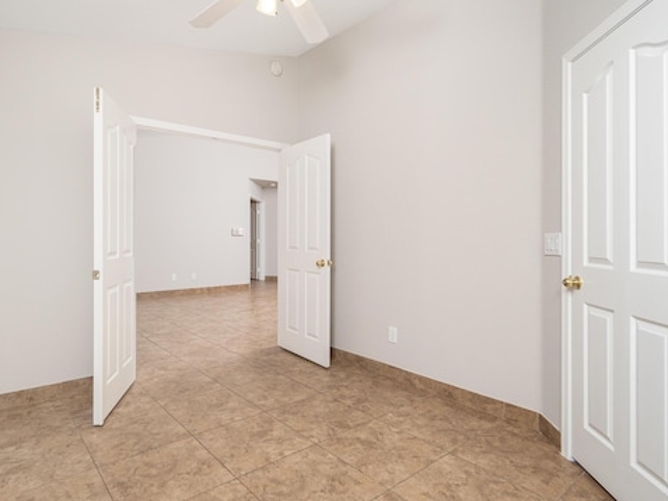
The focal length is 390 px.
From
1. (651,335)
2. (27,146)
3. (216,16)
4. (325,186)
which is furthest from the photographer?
(325,186)

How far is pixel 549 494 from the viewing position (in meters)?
1.84

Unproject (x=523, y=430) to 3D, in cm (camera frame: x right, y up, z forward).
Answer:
(111, -107, 245)

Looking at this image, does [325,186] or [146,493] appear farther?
[325,186]

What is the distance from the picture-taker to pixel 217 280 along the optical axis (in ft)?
26.8

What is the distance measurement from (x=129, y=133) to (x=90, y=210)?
2.18 feet

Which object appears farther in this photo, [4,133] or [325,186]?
[325,186]

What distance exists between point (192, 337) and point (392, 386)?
252cm

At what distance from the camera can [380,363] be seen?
10.9 feet

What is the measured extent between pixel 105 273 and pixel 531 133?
2746 millimetres

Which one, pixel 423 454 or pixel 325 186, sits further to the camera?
pixel 325 186

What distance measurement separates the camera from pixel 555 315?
2275 millimetres

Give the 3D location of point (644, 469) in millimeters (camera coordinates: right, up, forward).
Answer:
(1204, -857, 1658)

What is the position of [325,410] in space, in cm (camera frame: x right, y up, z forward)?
(-7, -108, 263)

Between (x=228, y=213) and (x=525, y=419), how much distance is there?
280 inches

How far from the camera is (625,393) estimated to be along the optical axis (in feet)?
5.75

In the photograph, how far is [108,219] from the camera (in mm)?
2370

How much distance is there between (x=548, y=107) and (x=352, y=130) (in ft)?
5.35

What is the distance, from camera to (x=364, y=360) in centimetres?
346

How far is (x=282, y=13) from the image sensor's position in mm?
2964

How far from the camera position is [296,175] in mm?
3795

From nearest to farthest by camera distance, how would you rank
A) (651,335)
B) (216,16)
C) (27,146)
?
(651,335) < (216,16) < (27,146)

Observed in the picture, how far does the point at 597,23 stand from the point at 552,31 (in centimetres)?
39
